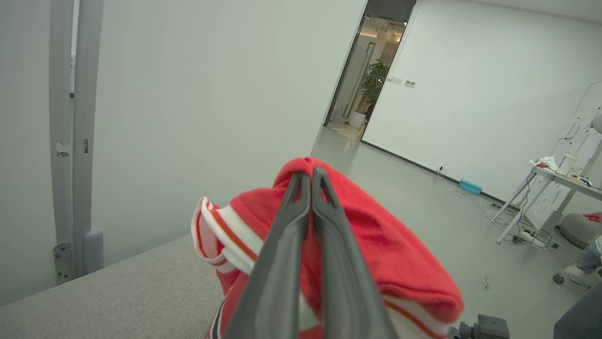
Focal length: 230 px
Tell me if the spot at pixel (491, 202) is beyond 7 metres from the camera. Answer yes or no. No.
How far away does the spot at pixel (422, 31) sit from the point where this was shot? Measure in metres. Answer in a sentence. The spot at pixel (422, 31) has a depth from the camera of 3.30 metres.
Let me know the depth of the spot at pixel (510, 18). Measure in metres. Answer in a sentence. From the lens, the spot at pixel (510, 18) is about 2.78 metres away.
what depth is the spot at pixel (499, 205) at
Measure in metres. Answer in a sentence. Measured from the camera, the spot at pixel (499, 205) is 3.03 metres away.
whether the spot at pixel (263, 103) is farther from the viewer than the spot at pixel (448, 68)
Answer yes or no. No.
Depth of the spot at pixel (433, 212) from the viewer? Measure in metres. Answer in a sentence. In this image, the depth of the spot at pixel (433, 212) is roughly 2.15 metres.
how far apart the spot at pixel (510, 18) and the spot at pixel (499, 205)
Measure in metres. Answer in a sentence. The vector from the spot at pixel (510, 18) to the spot at pixel (499, 205) has a length of 2.46 metres.
